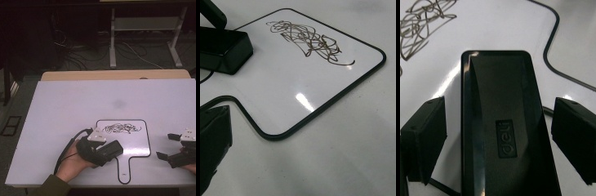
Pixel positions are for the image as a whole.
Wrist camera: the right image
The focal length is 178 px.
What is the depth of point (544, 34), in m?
0.178
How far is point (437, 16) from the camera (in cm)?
17.5
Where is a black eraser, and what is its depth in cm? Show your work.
Location: (502, 122)
Opposite edges: (461, 123), (544, 123)
Size in pixels = 544 - 461 = 83 px
Actual size: about 4.6 cm
Distance = focal length * actual size / size in pixels = 178 * 4.6 / 83 = 9.9 cm
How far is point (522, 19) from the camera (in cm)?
18.5
